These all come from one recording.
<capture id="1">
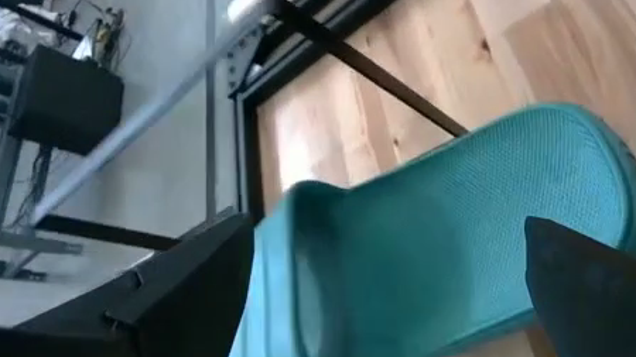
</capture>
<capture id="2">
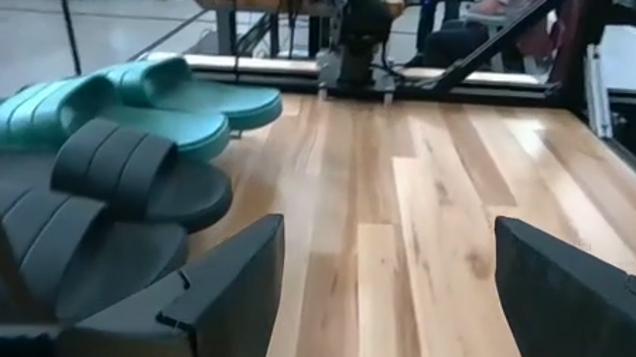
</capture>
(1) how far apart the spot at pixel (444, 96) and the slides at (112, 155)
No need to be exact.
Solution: 55 cm
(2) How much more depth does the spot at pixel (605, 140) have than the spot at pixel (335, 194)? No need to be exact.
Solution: 14 cm
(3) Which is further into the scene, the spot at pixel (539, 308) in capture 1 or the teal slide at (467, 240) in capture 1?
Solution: The teal slide at (467, 240) in capture 1
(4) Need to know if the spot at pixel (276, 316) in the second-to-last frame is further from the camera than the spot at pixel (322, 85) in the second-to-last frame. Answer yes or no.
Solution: No
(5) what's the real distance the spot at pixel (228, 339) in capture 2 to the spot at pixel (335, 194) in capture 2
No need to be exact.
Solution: 43 cm
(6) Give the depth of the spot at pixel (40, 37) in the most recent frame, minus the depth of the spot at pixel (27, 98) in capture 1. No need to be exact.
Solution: 125 cm
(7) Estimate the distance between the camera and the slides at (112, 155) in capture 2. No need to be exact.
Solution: 35 cm
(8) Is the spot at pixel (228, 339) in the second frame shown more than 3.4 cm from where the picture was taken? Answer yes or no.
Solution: Yes
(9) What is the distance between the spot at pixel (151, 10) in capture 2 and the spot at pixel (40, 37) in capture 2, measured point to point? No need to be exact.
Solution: 134 cm
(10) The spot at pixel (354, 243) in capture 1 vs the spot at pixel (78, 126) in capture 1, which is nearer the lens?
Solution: The spot at pixel (354, 243) in capture 1
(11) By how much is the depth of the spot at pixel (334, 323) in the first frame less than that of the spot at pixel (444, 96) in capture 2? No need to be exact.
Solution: 53 cm
